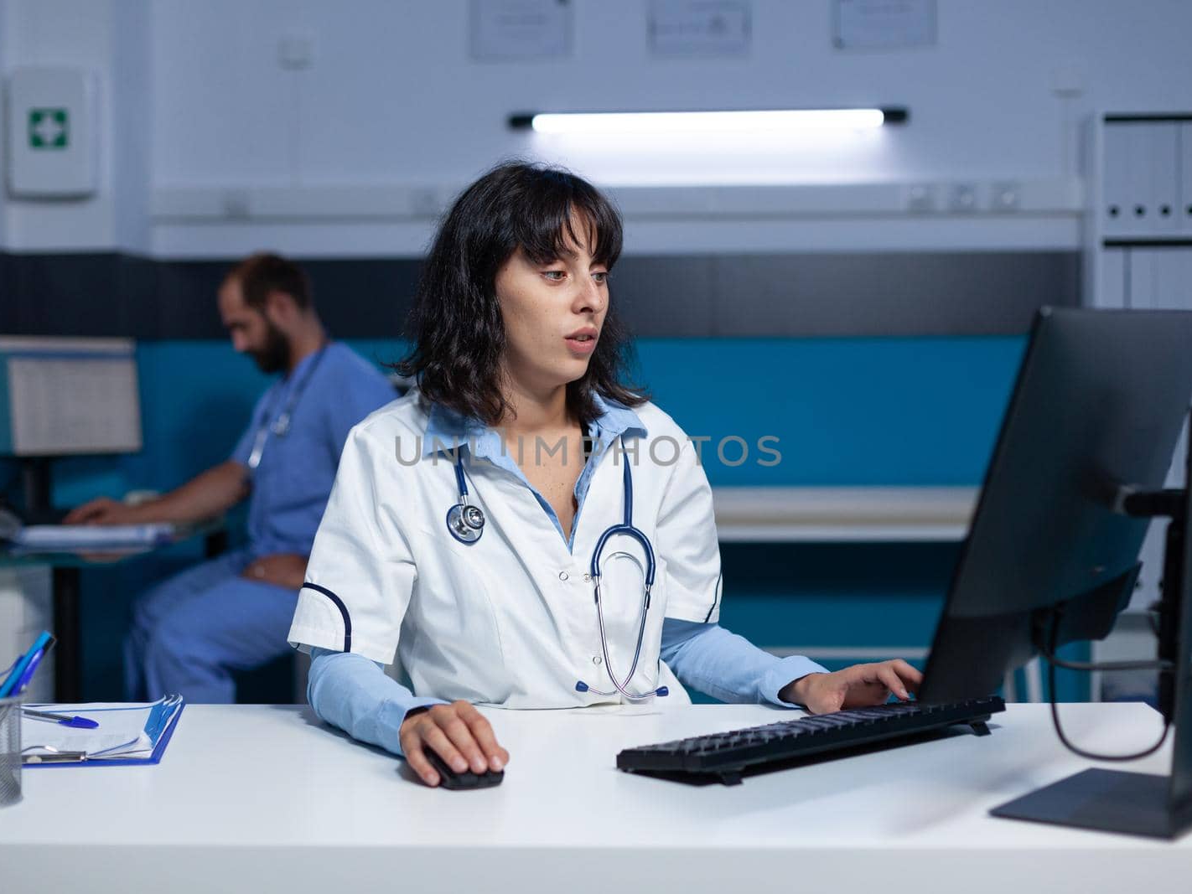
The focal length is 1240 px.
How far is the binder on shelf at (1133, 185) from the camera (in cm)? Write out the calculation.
Endpoints: (1130, 124), (1127, 233)
True size ~ 29.2 cm
Apparent size = sqrt((1130 - 1127)**2 + (233 - 124)**2) = 109 px
Distance from the camera = focal length * true size / apparent size = 1240 * 29.2 / 109 = 332.2 cm
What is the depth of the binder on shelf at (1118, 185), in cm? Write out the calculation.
Endpoints: (1117, 123), (1116, 234)
True size ~ 29.7 cm
Apparent size = sqrt((1117 - 1116)**2 + (234 - 123)**2) = 111 px
Distance from the camera = focal length * true size / apparent size = 1240 * 29.7 / 111 = 331.8 cm
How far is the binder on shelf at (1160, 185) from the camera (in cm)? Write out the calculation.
Endpoints: (1163, 122), (1163, 234)
True size ~ 29.6 cm
Apparent size = 234 - 122 = 112 px
Distance from the camera = focal length * true size / apparent size = 1240 * 29.6 / 112 = 327.7 cm
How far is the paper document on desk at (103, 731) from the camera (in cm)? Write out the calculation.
Endpoints: (21, 738), (175, 730)
True size ~ 14.4 cm
Apparent size = sqrt((175 - 21)**2 + (738 - 730)**2) = 154 px
Distance from the camera = focal length * true size / apparent size = 1240 * 14.4 / 154 = 115.9 cm
